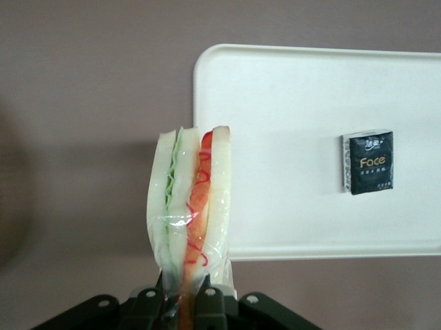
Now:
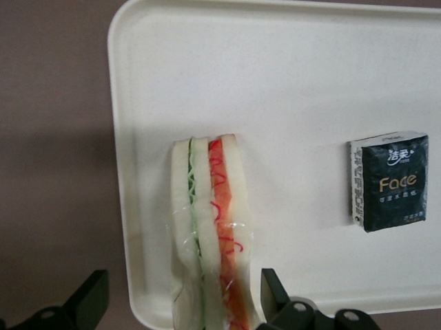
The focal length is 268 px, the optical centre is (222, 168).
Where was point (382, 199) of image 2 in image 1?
[362, 172]
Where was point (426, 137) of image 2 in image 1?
[391, 132]
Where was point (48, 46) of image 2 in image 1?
[158, 74]
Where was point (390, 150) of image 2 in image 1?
[367, 140]
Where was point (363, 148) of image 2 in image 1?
[350, 139]
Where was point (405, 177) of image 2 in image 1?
[377, 158]
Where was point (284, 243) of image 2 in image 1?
[297, 203]
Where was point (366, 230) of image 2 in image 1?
[352, 193]
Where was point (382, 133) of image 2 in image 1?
[364, 130]
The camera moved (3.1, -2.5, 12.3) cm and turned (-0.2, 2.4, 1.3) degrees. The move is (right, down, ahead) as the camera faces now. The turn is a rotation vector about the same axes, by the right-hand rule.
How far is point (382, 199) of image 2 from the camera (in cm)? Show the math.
Same point in image 1: (362, 172)
Lens distortion: small
Corrected for the turn = (362, 172) rotated by (0.2, -2.4, -1.3) degrees = (348, 168)
Parallax in x = 348 - 382 = -34 px
Pixels from centre = 348 - 222 = 126 px
Depth = (focal length * move right - pixels from centre * move ahead) / parallax = (268 * 3.1 - 126 * 12.3) / (-34) = (830.8 - 1549.8) / (-34) = -719 / (-34) = 21.1 cm
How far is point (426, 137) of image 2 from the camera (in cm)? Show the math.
Same point in image 1: (391, 132)
Lens distortion: small
Corrected for the turn = (391, 132) rotated by (0.2, -2.4, -1.3) degrees = (375, 128)
Parallax in x = 375 - 426 = -51 px
Pixels from centre = 375 - 222 = 153 px
Depth = (focal length * move right - pixels from centre * move ahead) / parallax = (268 * 3.1 - 153 * 12.3) / (-51) = (830.8 - 1881.9) / (-51) = -1051.1 / (-51) = 20.6 cm
